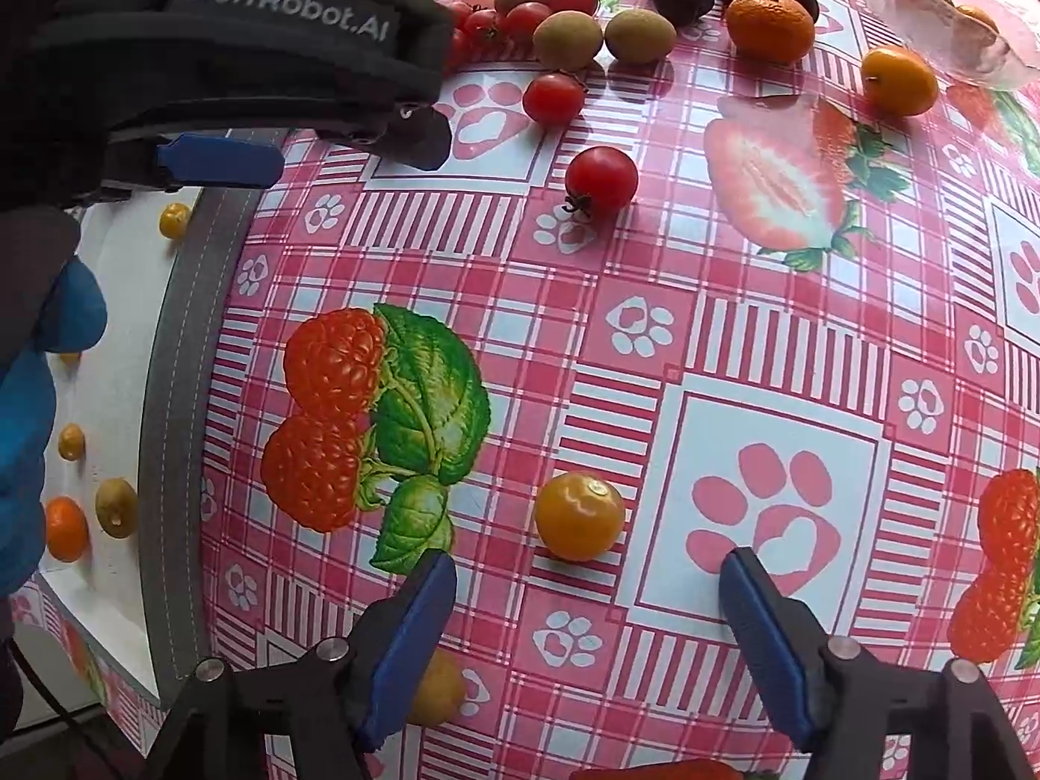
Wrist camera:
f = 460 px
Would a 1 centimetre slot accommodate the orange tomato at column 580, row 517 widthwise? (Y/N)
N
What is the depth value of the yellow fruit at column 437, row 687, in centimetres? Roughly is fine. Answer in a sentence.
That's 11 centimetres.
